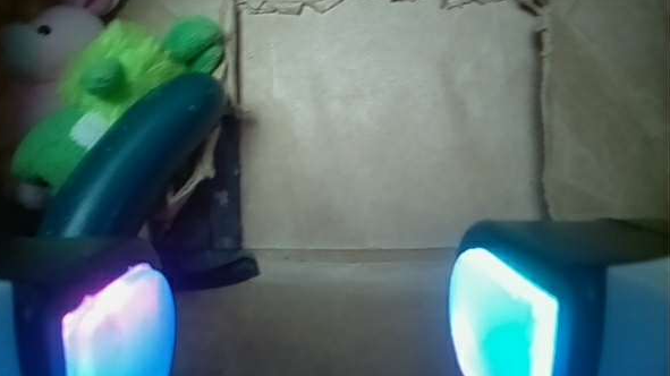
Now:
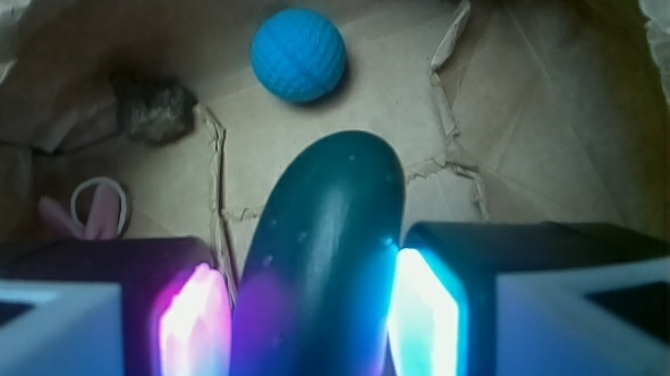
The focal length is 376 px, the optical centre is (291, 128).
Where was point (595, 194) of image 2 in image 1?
[663, 69]
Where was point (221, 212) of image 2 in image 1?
[236, 0]
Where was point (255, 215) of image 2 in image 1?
[275, 10]
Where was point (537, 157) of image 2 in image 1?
[613, 14]
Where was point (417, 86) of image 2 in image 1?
out of view
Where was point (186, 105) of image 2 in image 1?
out of view
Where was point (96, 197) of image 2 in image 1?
out of view
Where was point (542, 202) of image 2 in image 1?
[606, 61]
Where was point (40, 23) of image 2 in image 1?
out of view
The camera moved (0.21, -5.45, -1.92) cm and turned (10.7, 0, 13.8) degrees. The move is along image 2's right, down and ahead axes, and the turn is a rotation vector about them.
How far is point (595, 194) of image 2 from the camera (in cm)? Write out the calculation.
Same point in image 1: (663, 69)
Lens distortion: too large to triangulate
Depth ≈ 13.9 cm
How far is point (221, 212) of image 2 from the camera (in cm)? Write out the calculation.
Same point in image 1: (236, 0)
Lens distortion: small
Corrected for the turn = (236, 0) rotated by (-10.7, 0, -13.8) degrees = (219, 90)
Shift in y = 90 - 212 = -122 px
Pixels from centre = 90 - 128 = -38 px
Depth = (focal length * move down - pixels from centre * move ahead) / shift = (376 * (-5.45) - (-38) * (-1.92)) / (-122) = (-2049.2 - 72.96) / (-122) = -2122.16 / (-122) = 17.4 cm
